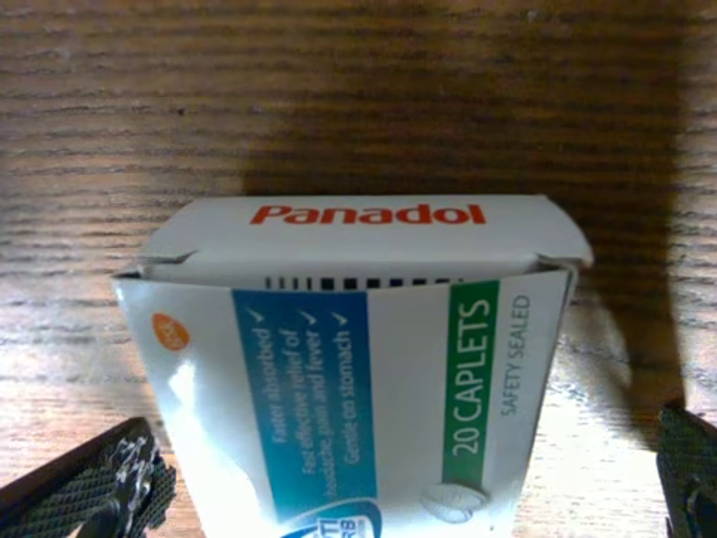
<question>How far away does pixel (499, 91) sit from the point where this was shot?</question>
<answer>65 mm.</answer>
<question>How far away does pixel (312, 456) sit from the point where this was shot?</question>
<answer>63 mm.</answer>
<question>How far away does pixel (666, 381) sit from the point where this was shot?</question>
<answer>87 mm.</answer>
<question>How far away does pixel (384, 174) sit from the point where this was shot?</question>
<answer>73 mm.</answer>
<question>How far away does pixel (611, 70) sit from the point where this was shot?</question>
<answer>62 mm.</answer>
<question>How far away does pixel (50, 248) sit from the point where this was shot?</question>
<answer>86 mm.</answer>
